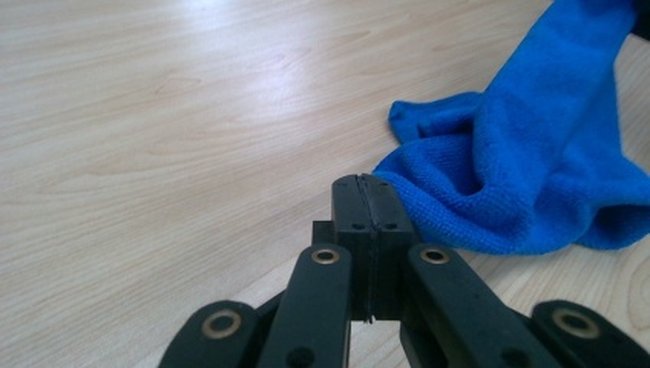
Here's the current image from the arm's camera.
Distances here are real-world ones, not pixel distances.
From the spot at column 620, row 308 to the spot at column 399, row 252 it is 17.1 centimetres.
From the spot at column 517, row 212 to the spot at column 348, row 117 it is 12.6 centimetres.
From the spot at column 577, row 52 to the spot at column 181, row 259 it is 23.8 centimetres.
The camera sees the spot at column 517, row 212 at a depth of 15.0 centimetres.
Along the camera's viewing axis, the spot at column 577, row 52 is 18.6 centimetres out.
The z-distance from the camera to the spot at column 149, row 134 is 20.2 centimetres.
